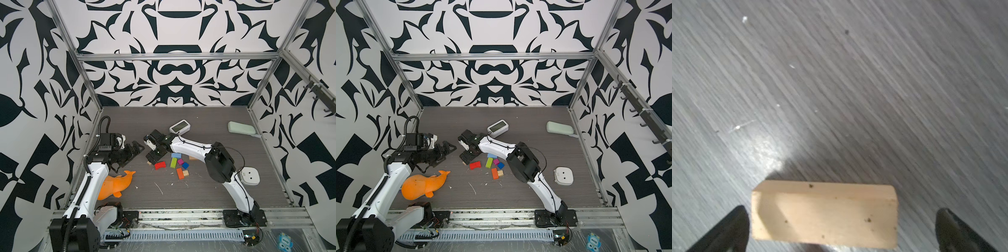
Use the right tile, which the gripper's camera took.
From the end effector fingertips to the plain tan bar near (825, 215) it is 1.1cm.
